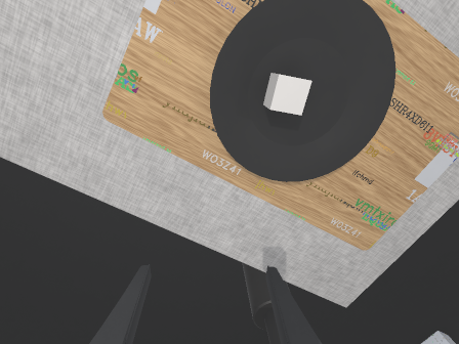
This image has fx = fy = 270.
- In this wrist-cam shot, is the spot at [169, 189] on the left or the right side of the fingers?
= left
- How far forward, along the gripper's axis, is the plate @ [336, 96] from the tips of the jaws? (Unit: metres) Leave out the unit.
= 0.295
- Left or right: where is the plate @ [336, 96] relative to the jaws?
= right
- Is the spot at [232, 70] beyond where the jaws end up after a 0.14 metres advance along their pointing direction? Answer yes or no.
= yes
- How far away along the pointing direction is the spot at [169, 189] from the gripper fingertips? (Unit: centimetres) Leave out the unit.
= 28.9
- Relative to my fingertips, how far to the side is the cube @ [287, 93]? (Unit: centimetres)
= 9.4 to the right
